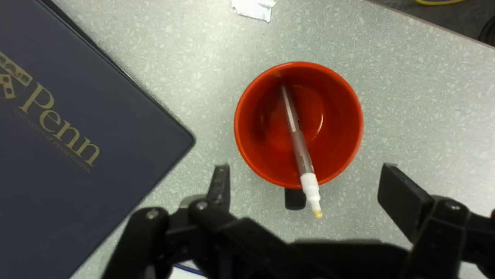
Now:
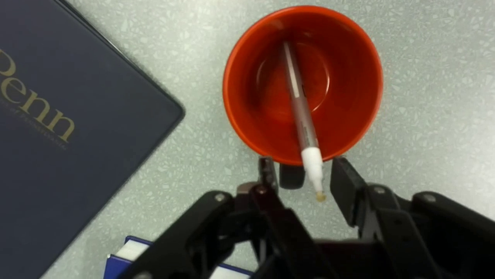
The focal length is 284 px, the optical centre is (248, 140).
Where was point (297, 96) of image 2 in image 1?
[294, 130]
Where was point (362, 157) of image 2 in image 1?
[352, 181]
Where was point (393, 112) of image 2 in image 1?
[377, 142]
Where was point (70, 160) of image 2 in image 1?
[93, 182]
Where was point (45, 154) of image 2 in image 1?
[71, 176]
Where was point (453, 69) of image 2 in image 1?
[426, 106]
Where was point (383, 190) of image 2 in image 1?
on the gripper
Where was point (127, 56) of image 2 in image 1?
[147, 93]
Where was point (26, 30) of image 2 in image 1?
[66, 71]
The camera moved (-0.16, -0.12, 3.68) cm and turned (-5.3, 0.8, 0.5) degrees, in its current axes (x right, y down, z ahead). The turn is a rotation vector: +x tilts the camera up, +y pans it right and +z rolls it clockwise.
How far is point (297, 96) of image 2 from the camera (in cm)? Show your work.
In image 1: (294, 130)
Lens distortion: small
Without the rotation = (294, 130) rotated by (5.3, -0.8, -0.5) degrees = (290, 103)
Disparity in x = 290 - 297 = -7 px, too small to triangulate
Depth ≈ 20.4 cm
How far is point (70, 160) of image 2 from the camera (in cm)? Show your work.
In image 1: (93, 182)
Lens distortion: small
Without the rotation = (93, 182) rotated by (5.3, -0.8, -0.5) degrees = (90, 157)
Disparity in x = 90 - 70 = 20 px
Pixels from centre = 90 - 248 = -158 px
Depth = (focal length * move right - pixels from centre * move ahead) / disparity = (284 * (-0.16) - (-158) * 3.68) / 20 = (-45.44 - (-581.44)) / 20 = 536 / 20 = 26.8 cm
